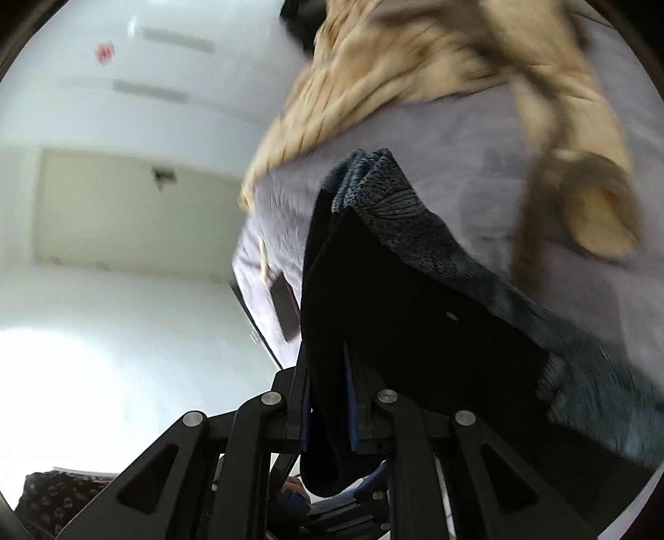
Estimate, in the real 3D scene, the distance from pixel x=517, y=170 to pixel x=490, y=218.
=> 6.1 cm
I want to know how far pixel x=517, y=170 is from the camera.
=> 19.2 cm
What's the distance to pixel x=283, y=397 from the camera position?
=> 7.2 cm
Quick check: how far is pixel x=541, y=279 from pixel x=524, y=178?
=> 10.0 cm
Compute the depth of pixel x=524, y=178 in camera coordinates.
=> 18.7 cm
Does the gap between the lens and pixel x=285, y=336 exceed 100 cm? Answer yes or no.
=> no
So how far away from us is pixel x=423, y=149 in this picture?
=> 27.6 cm
